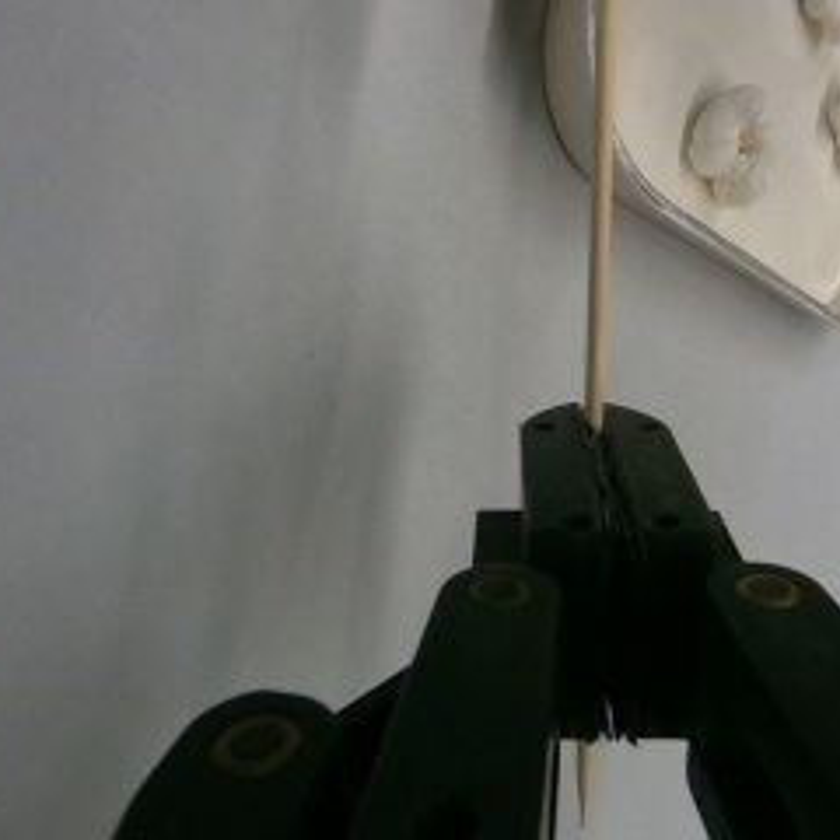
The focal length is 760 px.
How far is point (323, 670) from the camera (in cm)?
12.2
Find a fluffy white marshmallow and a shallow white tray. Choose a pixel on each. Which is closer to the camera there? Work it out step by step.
Fluffy white marshmallow: at (729, 148), depth ~ 16.8 cm
Shallow white tray: at (820, 243), depth ~ 21.9 cm
Comparison: 16.8 < 21.9
Closer to the camera: fluffy white marshmallow
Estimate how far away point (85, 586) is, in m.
0.097
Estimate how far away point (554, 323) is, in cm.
15.2
